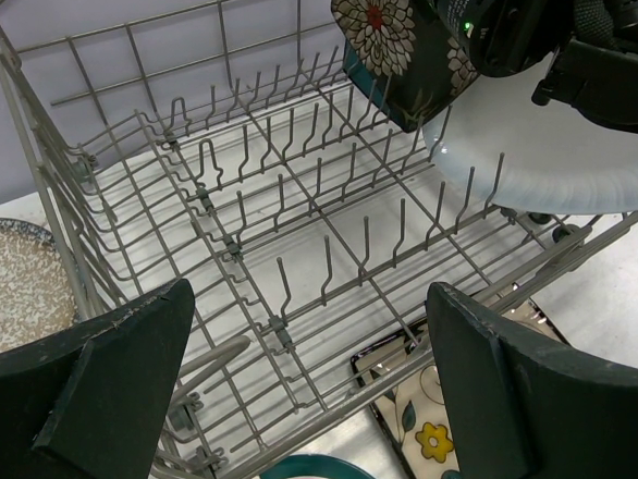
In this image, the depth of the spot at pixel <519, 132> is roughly 17.5 inches.
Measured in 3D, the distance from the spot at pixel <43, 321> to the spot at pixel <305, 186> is 12.8 inches.
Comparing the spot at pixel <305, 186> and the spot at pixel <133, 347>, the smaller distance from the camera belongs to the spot at pixel <133, 347>.
